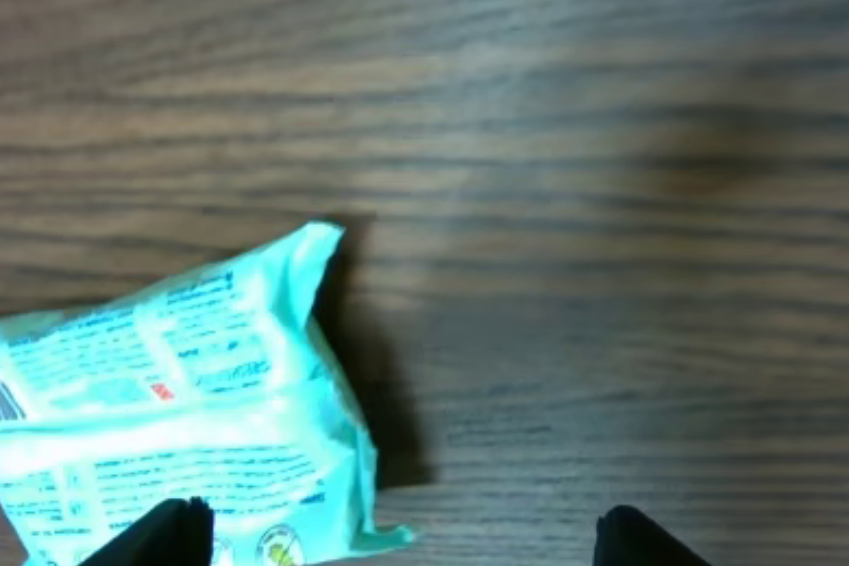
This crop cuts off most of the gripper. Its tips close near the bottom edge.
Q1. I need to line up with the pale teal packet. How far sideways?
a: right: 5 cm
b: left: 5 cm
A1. b

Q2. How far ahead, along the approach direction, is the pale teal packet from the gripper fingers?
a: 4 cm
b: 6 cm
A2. b

